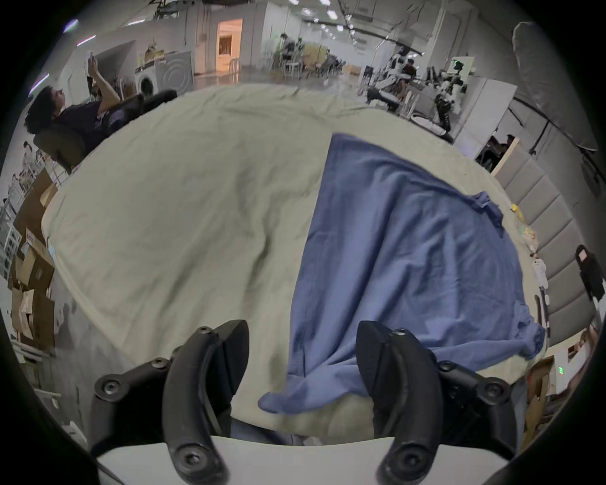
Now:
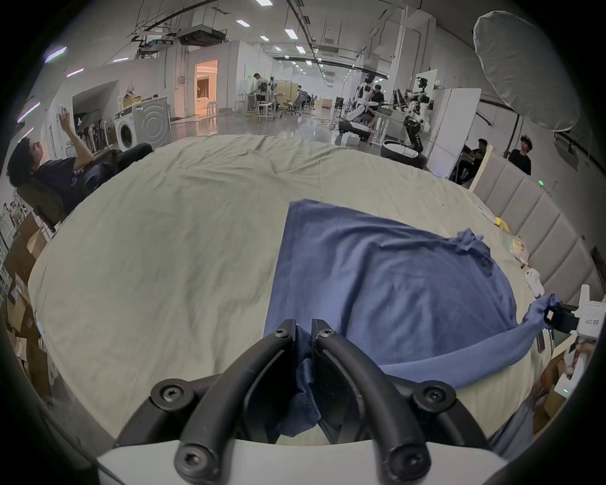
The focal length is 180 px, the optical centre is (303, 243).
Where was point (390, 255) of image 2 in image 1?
[419, 190]
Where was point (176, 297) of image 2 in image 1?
[225, 188]
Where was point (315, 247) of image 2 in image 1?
[356, 166]
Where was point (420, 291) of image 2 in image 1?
[444, 221]
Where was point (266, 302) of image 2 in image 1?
[316, 196]
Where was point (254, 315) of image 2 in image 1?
[304, 204]
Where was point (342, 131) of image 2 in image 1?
[370, 97]
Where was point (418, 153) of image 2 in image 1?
[446, 132]
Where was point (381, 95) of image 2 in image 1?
[414, 70]
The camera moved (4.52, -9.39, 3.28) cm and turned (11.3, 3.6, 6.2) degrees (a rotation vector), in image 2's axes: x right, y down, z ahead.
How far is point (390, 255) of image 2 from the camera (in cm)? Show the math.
Match in image 1: (419, 190)
Lens distortion: too large to triangulate
Estimated depth ≈ 31.2 cm
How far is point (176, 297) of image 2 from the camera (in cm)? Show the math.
Match in image 1: (225, 188)
Lens distortion: too large to triangulate
Estimated depth ≈ 20.2 cm
